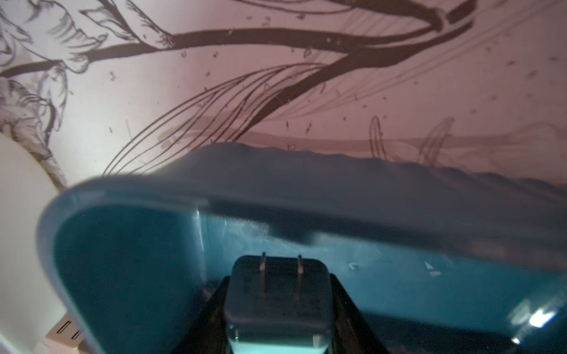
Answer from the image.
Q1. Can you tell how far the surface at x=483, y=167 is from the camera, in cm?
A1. 9.3 centimetres.

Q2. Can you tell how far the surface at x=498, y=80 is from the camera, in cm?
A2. 7.9 centimetres.

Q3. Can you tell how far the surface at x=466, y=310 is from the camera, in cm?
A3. 12.7 centimetres.

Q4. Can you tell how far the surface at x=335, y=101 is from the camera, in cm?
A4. 9.2 centimetres.

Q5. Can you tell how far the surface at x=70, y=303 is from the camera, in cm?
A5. 7.3 centimetres.

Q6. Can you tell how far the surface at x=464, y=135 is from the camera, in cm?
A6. 8.9 centimetres.

